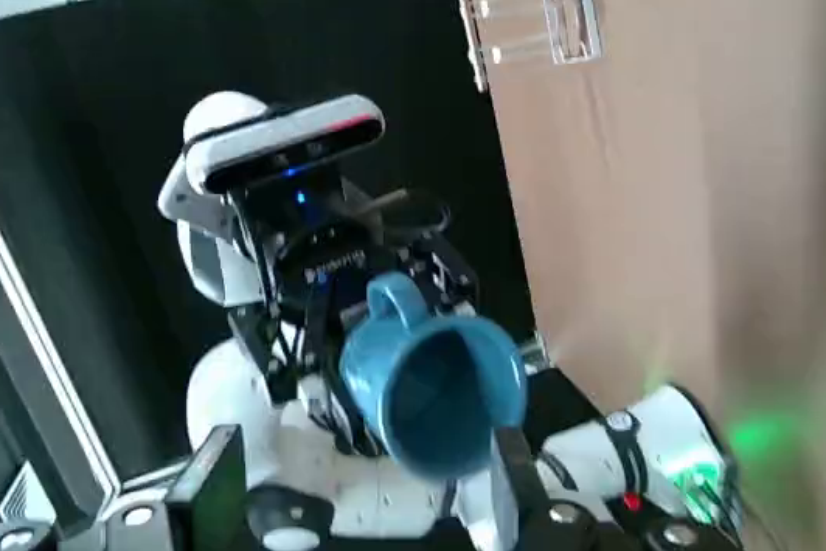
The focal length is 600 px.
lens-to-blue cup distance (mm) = 240
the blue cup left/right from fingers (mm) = right: 12
